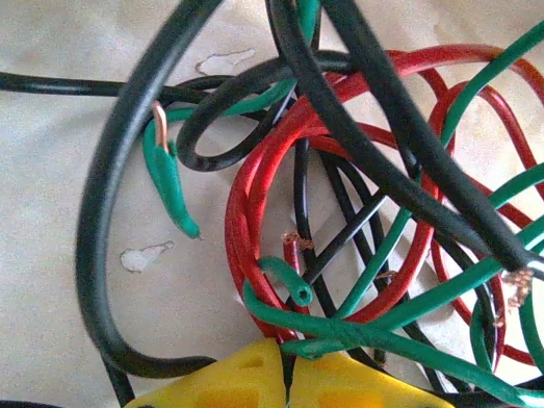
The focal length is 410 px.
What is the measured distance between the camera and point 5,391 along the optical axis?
0.082m

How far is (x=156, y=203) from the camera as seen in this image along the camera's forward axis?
0.097 meters

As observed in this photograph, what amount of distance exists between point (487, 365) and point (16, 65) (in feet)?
0.441

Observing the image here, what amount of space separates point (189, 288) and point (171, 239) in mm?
12

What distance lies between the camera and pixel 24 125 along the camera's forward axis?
0.090 m

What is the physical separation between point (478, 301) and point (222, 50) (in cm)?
9.4

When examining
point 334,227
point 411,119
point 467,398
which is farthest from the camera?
point 334,227

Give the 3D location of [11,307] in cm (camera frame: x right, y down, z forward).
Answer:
(-5.4, 2.1, 8.5)

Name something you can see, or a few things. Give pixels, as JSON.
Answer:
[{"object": "cables", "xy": [374, 193]}]

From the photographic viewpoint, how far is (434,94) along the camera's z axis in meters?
0.127

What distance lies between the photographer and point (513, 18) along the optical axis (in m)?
0.144

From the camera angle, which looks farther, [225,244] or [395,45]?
[395,45]

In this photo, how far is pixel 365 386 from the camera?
0.230 feet

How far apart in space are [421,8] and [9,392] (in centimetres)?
15.1

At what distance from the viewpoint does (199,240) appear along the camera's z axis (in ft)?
0.324

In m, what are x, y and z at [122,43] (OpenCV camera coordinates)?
(-0.036, -0.038, 0.099)

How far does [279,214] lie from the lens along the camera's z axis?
10.6 cm

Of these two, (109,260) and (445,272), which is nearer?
(109,260)
